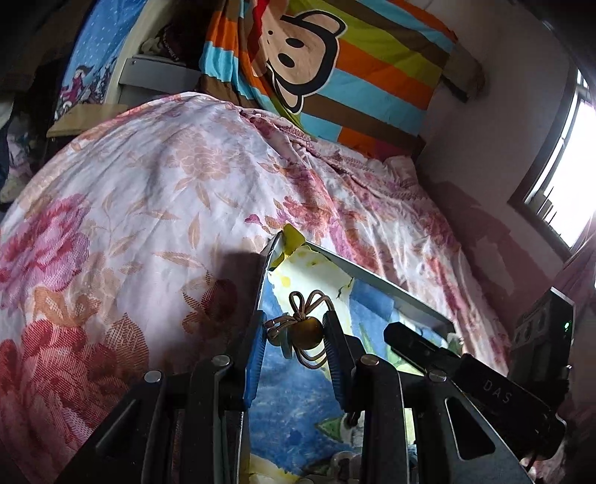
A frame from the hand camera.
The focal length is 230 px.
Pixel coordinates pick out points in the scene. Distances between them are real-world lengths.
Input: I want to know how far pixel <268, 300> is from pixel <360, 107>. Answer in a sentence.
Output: Measured in 3D, the distance from pixel <268, 300> to pixel <360, 107> is 1432 millimetres.
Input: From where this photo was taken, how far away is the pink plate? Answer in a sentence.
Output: The camera can't see the pink plate from here.
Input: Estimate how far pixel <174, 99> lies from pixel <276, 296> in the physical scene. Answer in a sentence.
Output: Pixel <276, 296> and pixel <174, 99> sit about 466 millimetres from each other.
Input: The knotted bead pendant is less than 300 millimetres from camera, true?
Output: Yes
